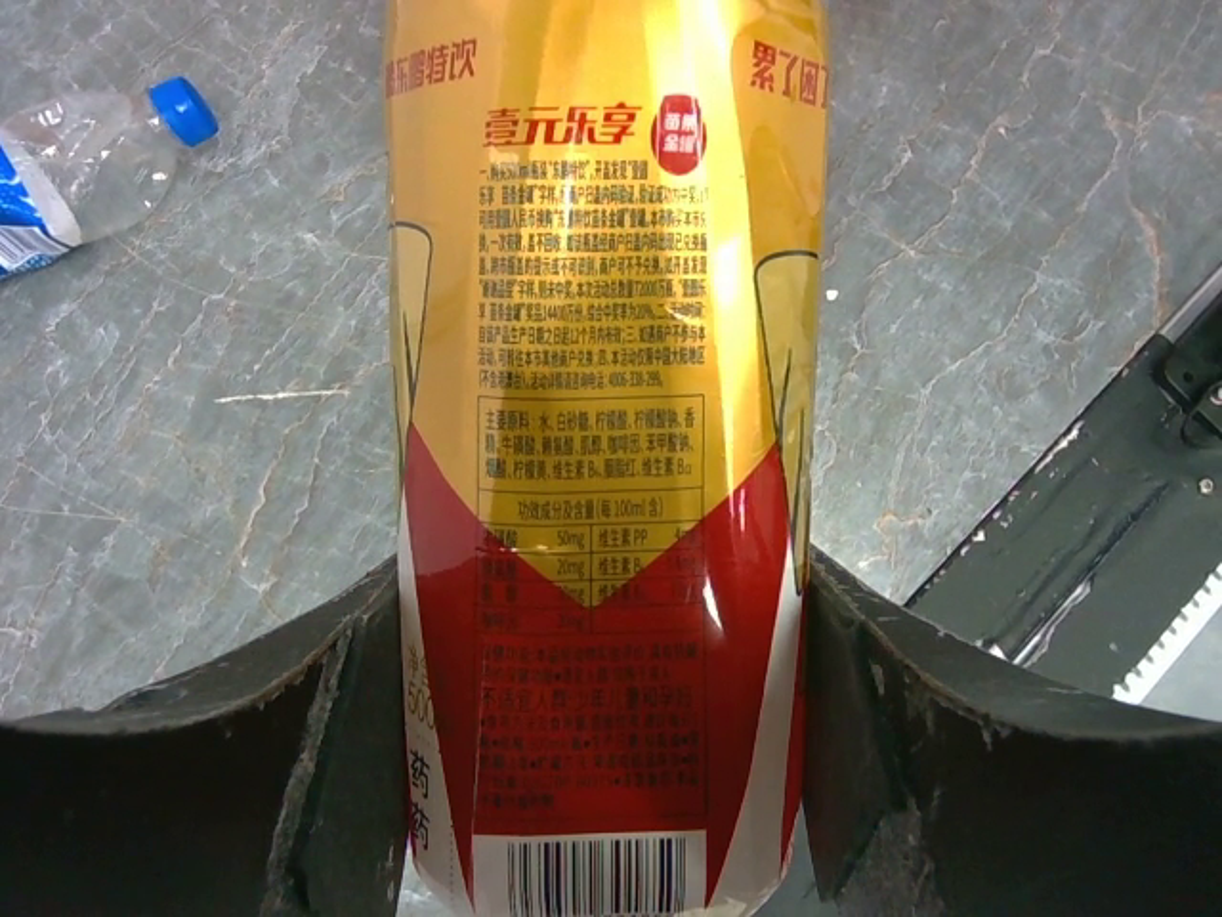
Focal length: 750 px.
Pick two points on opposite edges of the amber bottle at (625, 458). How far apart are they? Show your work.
Physical size ~ 5.7 cm
Endpoints: (401, 458), (810, 458)
Size in the image = 810 - 401 = 409 px
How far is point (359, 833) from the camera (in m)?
0.102
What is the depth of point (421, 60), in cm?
9.5
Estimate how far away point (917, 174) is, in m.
0.446
